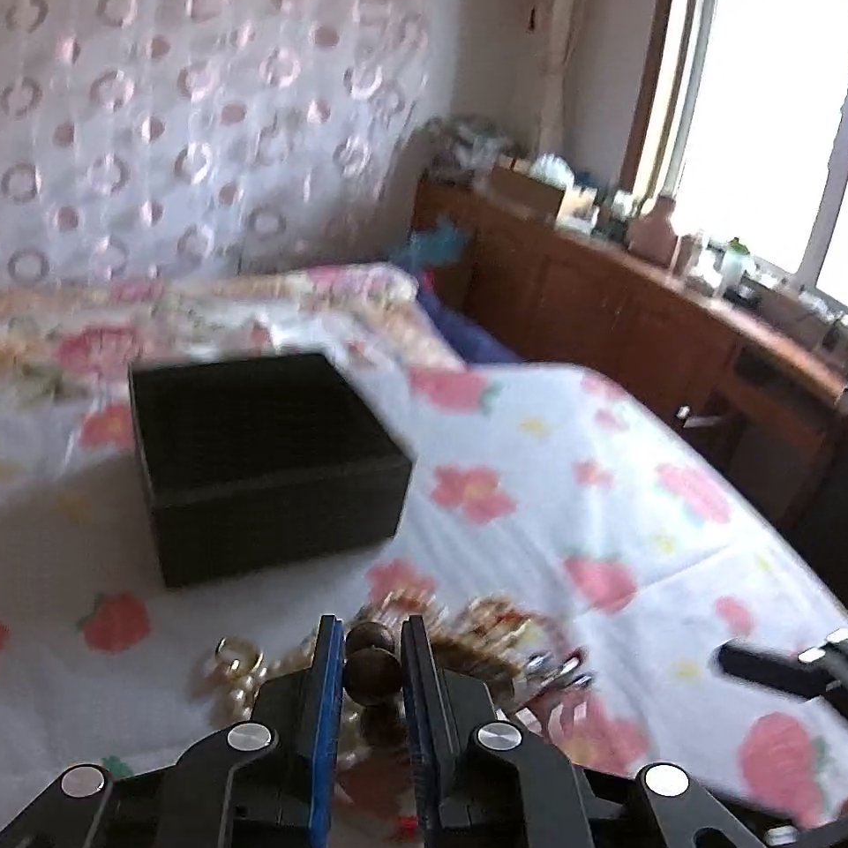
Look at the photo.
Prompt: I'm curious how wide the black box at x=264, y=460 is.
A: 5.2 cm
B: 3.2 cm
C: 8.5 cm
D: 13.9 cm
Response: D: 13.9 cm

